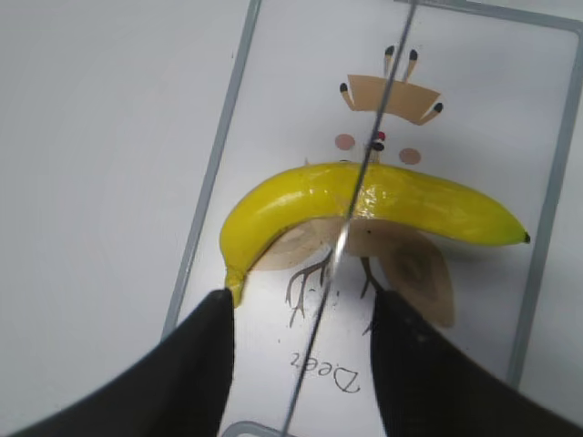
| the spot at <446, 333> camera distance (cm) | 28 |
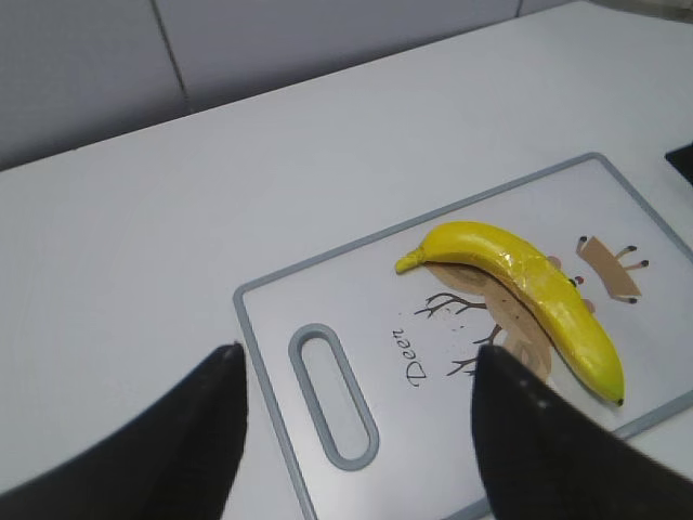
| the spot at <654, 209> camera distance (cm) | 46 |
